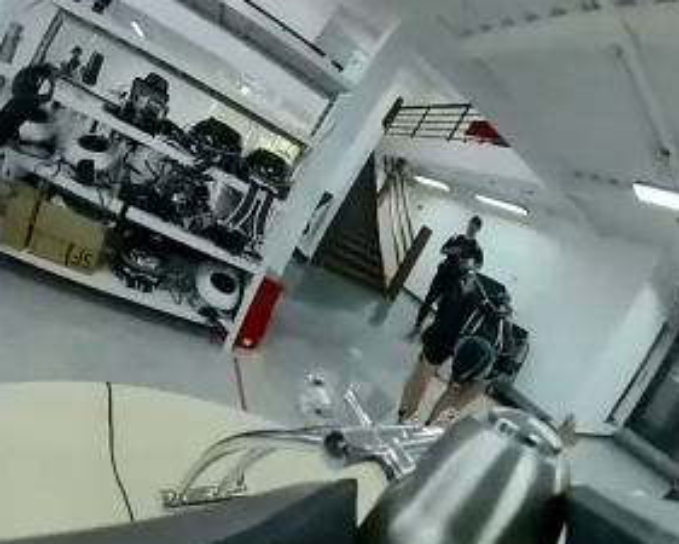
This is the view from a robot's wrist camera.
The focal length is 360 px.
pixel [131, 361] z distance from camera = 193 centimeters
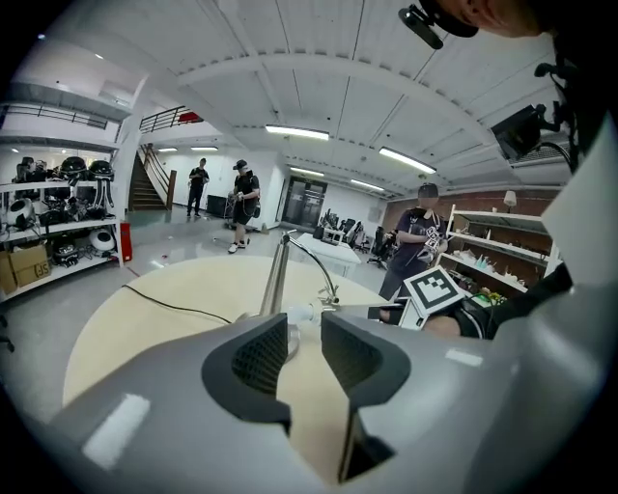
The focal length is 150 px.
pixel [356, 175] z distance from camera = 471 centimeters
